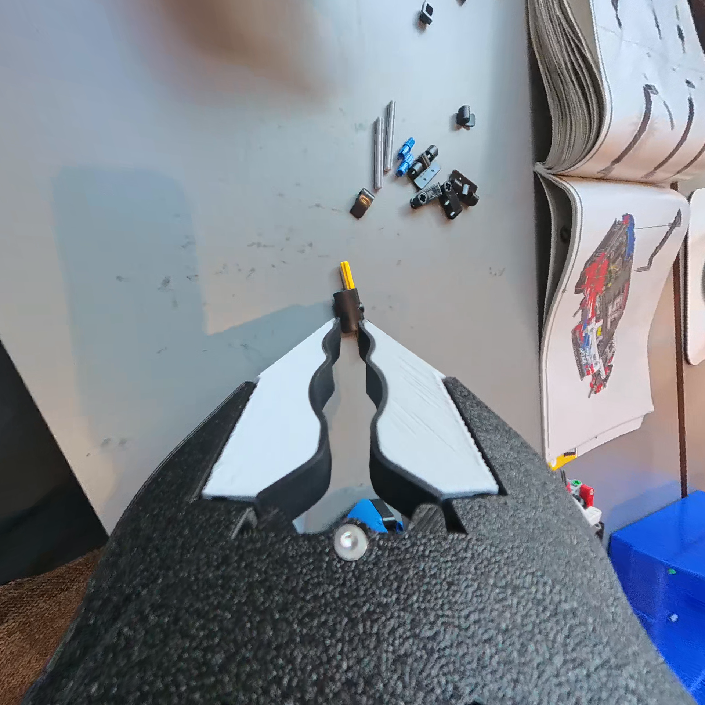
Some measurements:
what depth is the yellow axle at [347, 276] at
In centimeters, please. -> 16.9cm
The point at [60, 393] is how far from the camera? In centimeters, please. -> 12.3cm
how far between the point at [283, 89] and the yellow axle at [347, 276]
In centimeters, please. -> 9.9cm
How much distance separates the camera from the point at [283, 89]? In centimeters, please. -> 15.2cm
At what distance from the camera does the point at [469, 237] appear? In centimeters, please. -> 21.5cm
What's the range from the camera to the point at [704, 430]? In centimeters, please. -> 44.9cm
